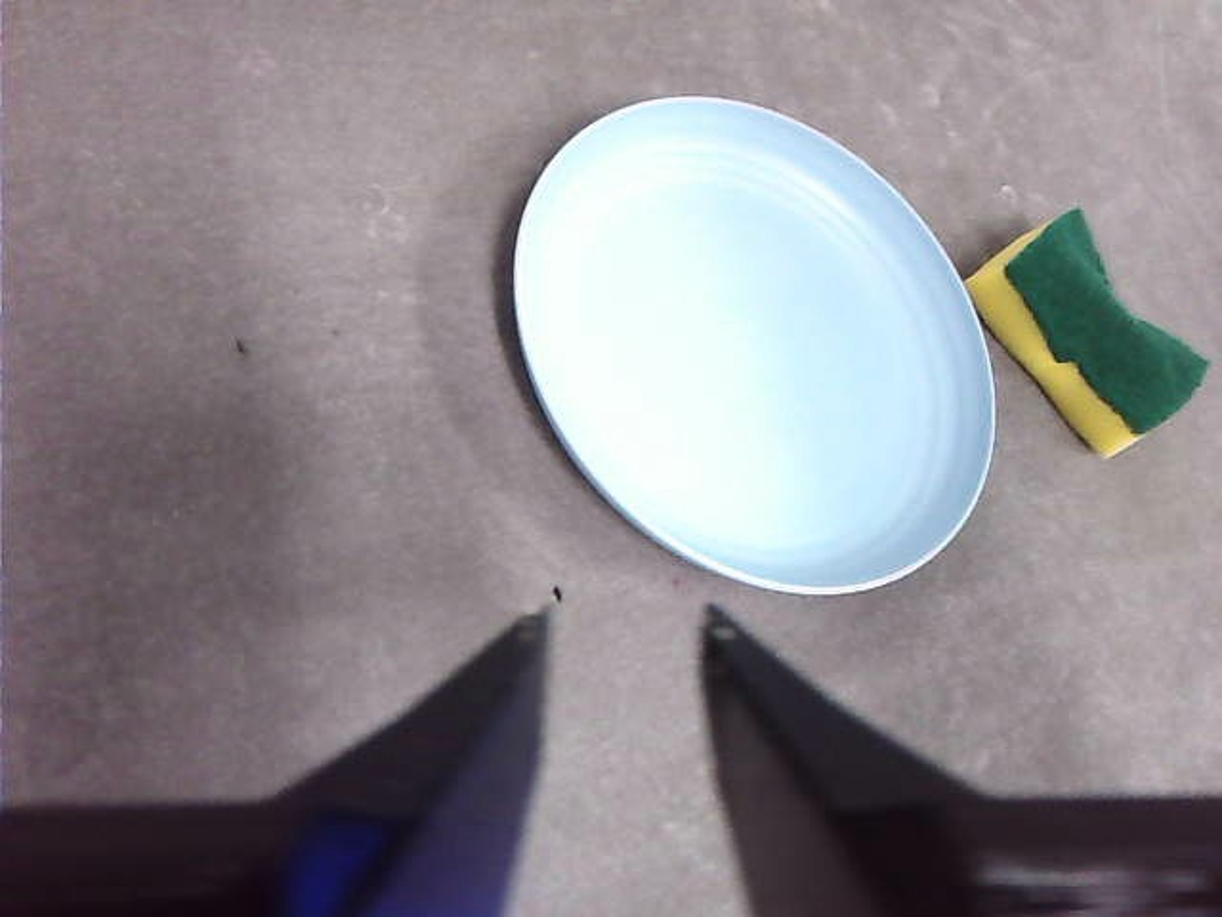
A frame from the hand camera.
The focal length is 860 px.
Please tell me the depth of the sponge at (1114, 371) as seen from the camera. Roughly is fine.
About 38 cm from the camera.
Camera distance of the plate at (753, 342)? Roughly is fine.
Approximately 35 cm.
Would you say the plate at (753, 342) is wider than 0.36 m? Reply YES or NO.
NO
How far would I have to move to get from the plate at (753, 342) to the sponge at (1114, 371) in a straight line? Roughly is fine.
That's roughly 17 cm.
